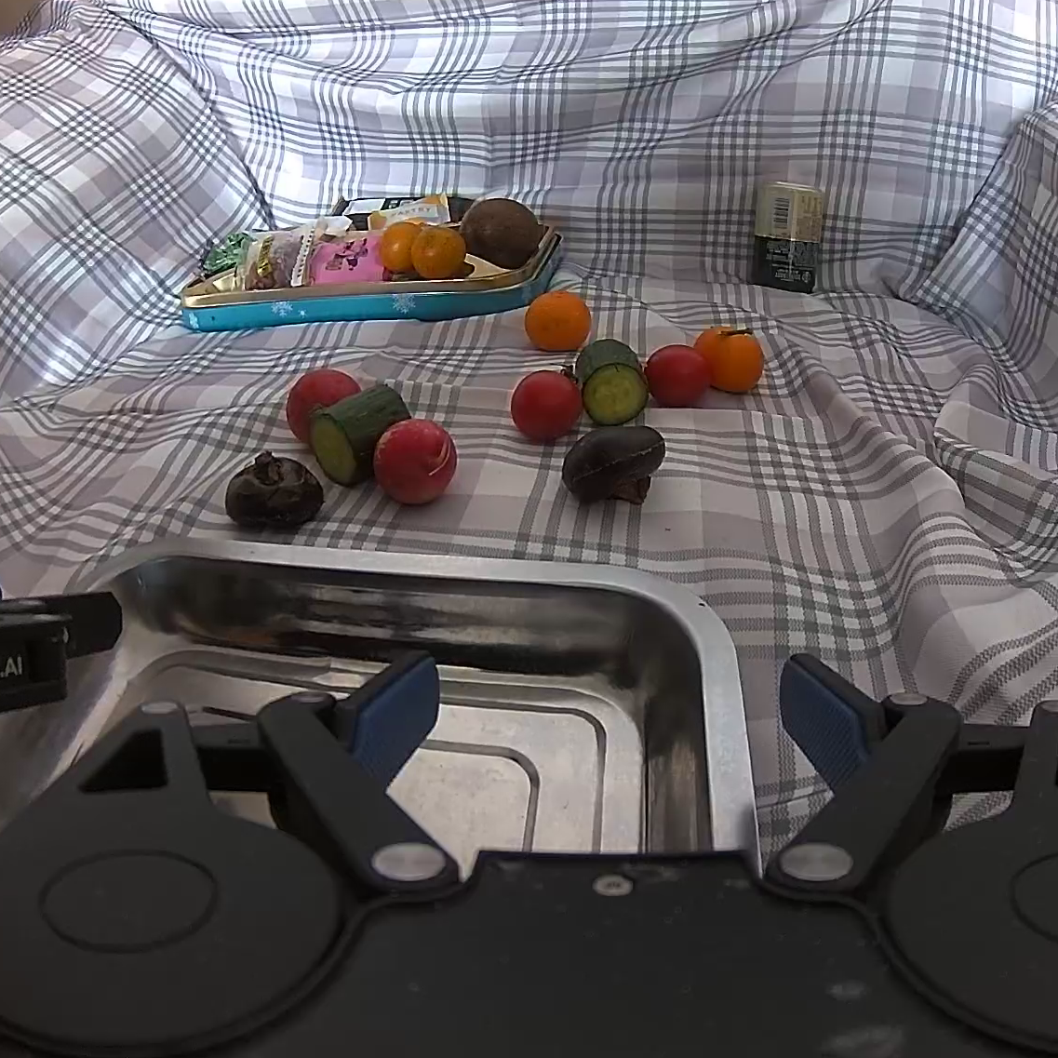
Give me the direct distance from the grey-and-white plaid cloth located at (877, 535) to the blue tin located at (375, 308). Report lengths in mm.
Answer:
Looks like 365 mm.
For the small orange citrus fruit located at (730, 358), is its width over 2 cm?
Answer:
Yes
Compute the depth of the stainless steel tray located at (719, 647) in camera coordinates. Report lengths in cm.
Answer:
The stainless steel tray located at (719, 647) sits about 21.4 cm away.
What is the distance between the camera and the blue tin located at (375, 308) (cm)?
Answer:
I'd estimate 45.9 cm.
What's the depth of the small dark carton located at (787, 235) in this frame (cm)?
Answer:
Its depth is about 53.1 cm.
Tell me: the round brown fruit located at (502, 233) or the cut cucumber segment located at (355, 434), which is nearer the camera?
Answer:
Going with the cut cucumber segment.
